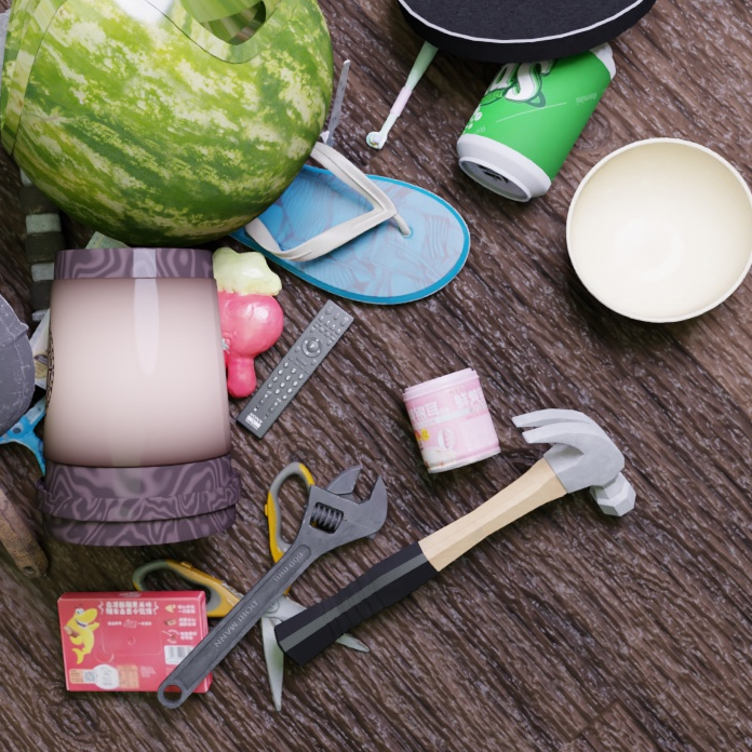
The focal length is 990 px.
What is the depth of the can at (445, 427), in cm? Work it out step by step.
Edge pixels: (437, 377), (465, 465)
Actual size parallel to the image plane ≈ 8.0 cm
Size in pixels = sqrt((465 - 437)^2 + (465 - 377)^2) = 92 px
Depth = focal length * actual size / size in pixels = 990 * 8.0 / 92 = 86.1 cm
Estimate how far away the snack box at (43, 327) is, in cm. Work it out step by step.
Edge pixels: (117, 239), (35, 384)
Actual size parallel to the image plane ≈ 15.0 cm
Size in pixels = sqrt((117 - 35)^2 + (384 - 239)^2) = 167 px
Depth = focal length * actual size / size in pixels = 990 * 15.0 / 167 = 88.9 cm
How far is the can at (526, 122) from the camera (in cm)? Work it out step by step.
Edge pixels: (605, 43), (512, 200)
Actual size parallel to the image plane ≈ 15.6 cm
Size in pixels = sqrt((605 - 512)^2 + (200 - 43)^2) = 182 px
Depth = focal length * actual size / size in pixels = 990 * 15.6 / 182 = 84.9 cm
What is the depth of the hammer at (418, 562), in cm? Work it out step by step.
Edge pixels: (279, 624), (623, 462)
Actual size parallel to the image plane ≈ 32.1 cm
Size in pixels = sqrt((623 - 279)^2 + (624 - 462)^2) = 380 px
Depth = focal length * actual size / size in pixels = 990 * 32.1 / 380 = 83.6 cm
